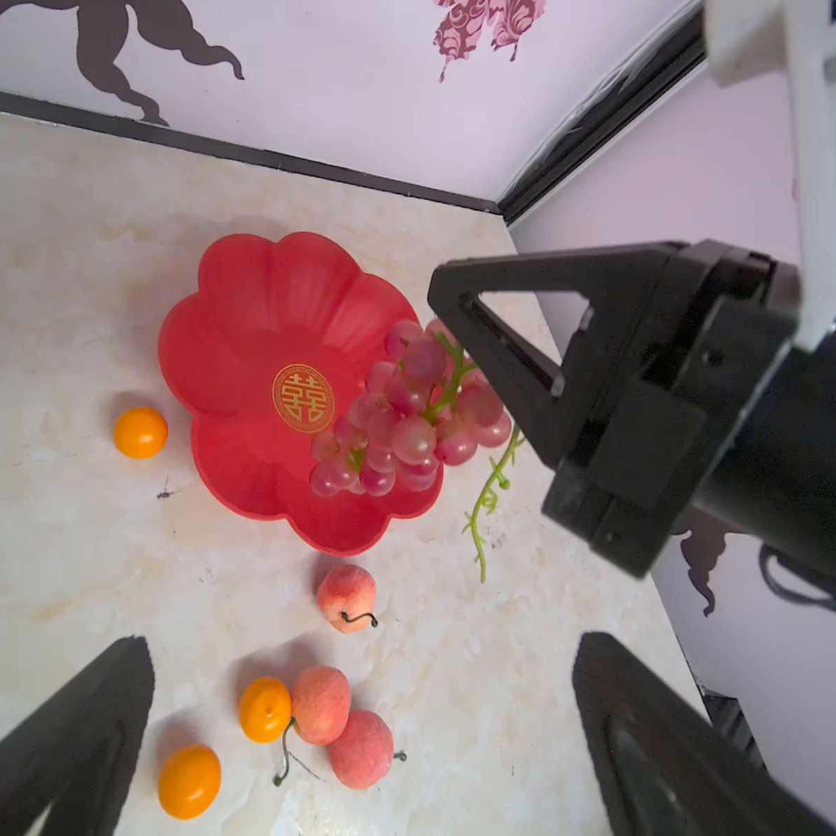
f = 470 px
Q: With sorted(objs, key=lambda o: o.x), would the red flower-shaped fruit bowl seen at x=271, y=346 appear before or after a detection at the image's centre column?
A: Before
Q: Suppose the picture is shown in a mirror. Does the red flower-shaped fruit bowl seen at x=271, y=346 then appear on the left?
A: No
